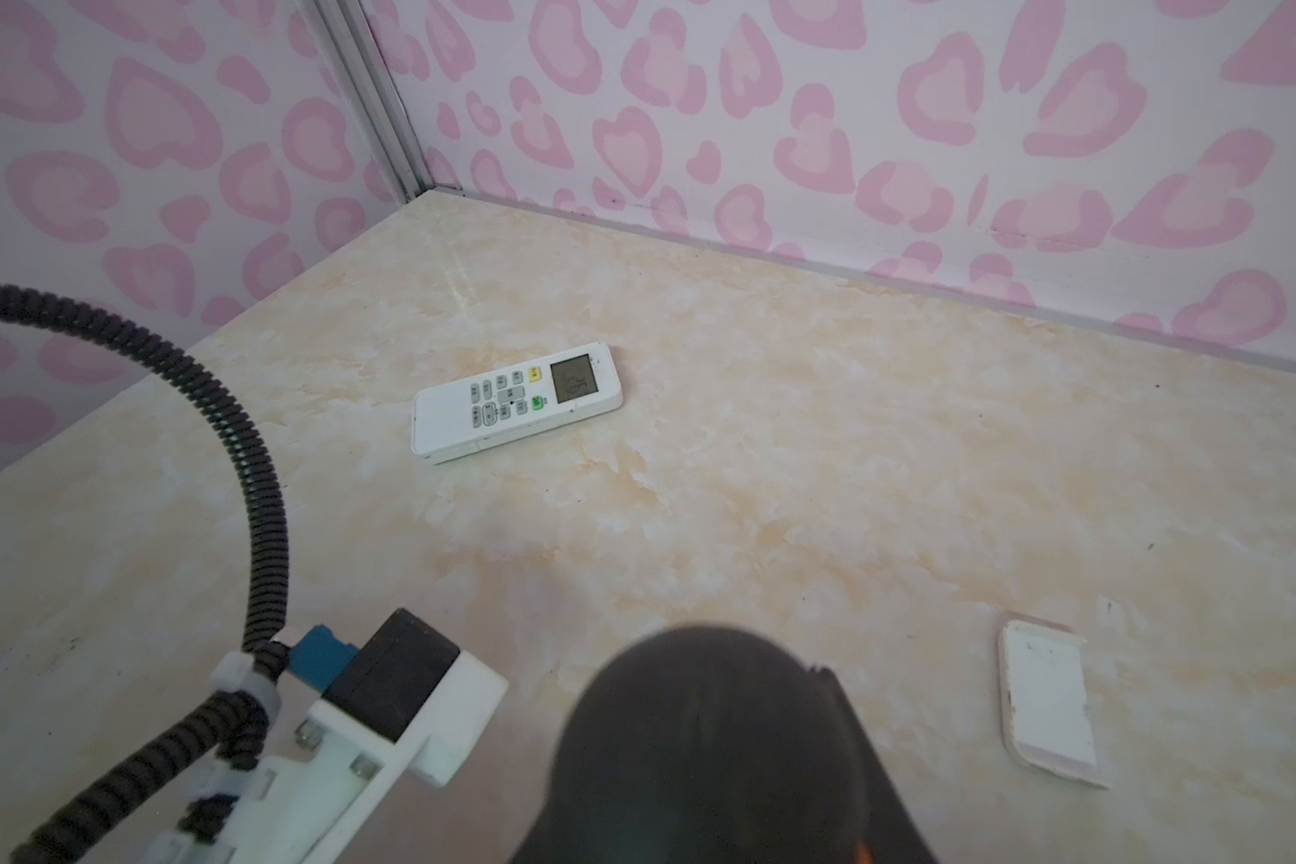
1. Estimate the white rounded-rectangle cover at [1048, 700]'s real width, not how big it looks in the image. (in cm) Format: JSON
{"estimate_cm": 4.1}
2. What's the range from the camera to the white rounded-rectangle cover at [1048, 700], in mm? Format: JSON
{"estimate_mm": 222}
